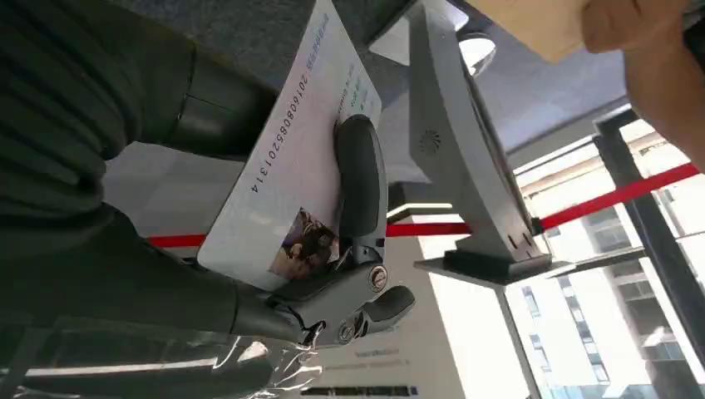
Taking depth into account, what's the distance between point [589, 267] and point [568, 368]? Around 1.03 meters, point to point.
Which is the closer of the two, point [589, 267] or point [512, 83]? Point [512, 83] is closer to the camera.
Find the difference in distance from the camera, point [508, 77] versus point [246, 56]. It's 0.69 meters deeper.
Using depth, how far is point [246, 56] from point [508, 77]? The distance is about 1.51 meters.
Is it more than 5 meters from the camera to point [587, 91]? No.
Is point [568, 368] more remote from the camera than point [460, 93]? Yes.
